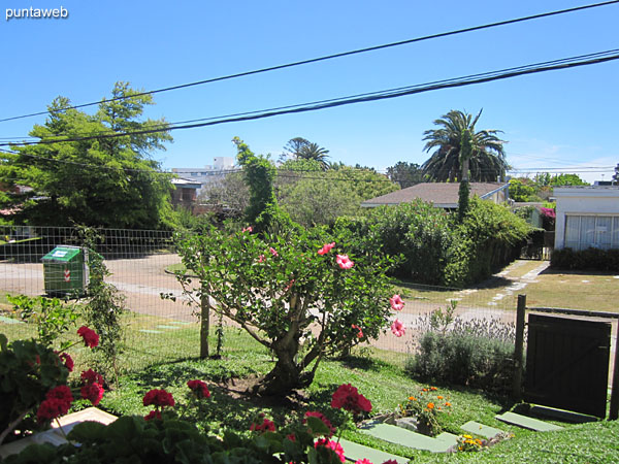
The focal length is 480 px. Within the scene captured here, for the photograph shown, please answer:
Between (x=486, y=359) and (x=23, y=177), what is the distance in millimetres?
27571

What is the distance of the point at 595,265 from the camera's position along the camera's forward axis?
22.2m

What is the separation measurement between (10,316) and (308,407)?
10.5 feet

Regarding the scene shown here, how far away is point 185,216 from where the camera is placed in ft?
108

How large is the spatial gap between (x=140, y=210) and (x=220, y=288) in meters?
24.2

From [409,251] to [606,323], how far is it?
11.9 metres

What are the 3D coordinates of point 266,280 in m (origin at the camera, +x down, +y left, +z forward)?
(0.55, 0.48, 5.34)

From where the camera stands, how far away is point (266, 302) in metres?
5.69

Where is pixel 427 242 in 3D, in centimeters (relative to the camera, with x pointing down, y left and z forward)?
(40, -433, 1755)

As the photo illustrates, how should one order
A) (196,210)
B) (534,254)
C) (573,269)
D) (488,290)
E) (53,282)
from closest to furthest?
(53,282)
(488,290)
(573,269)
(534,254)
(196,210)

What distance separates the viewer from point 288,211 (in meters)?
27.0

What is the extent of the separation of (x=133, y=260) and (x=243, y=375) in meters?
3.34

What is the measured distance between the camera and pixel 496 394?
22.0ft

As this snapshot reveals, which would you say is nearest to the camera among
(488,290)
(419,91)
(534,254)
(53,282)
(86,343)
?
(86,343)

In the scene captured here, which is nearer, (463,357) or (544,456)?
(544,456)

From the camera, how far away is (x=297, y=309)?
5.55 m

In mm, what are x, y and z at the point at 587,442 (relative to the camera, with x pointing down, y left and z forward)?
(1818, -2396, 4121)

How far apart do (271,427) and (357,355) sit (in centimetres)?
590

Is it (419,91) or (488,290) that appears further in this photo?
(488,290)

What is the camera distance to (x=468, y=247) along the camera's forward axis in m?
18.0

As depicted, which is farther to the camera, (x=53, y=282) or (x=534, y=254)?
(x=534, y=254)

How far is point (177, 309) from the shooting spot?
36.6 ft

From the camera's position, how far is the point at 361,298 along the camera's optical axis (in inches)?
217
